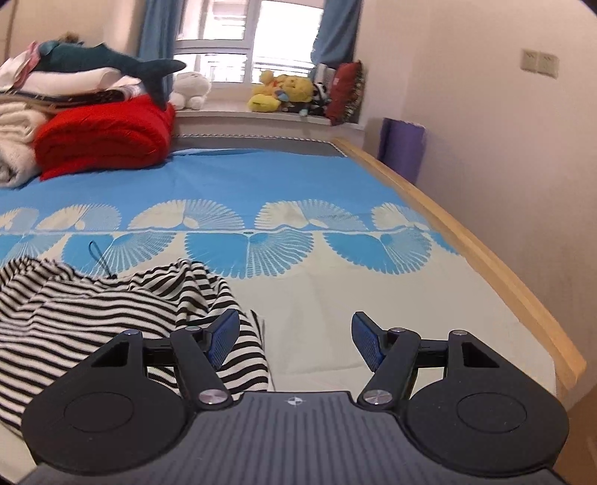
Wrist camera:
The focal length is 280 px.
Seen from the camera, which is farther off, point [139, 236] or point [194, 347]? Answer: Point [139, 236].
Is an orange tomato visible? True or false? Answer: False.
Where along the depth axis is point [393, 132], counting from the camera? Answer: 1212 mm.
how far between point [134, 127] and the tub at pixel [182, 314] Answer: I can't find the tub in this picture.
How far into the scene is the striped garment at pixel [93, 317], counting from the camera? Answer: 278 mm.
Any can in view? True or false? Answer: False.
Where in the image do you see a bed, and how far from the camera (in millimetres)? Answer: [373, 299], 452 mm
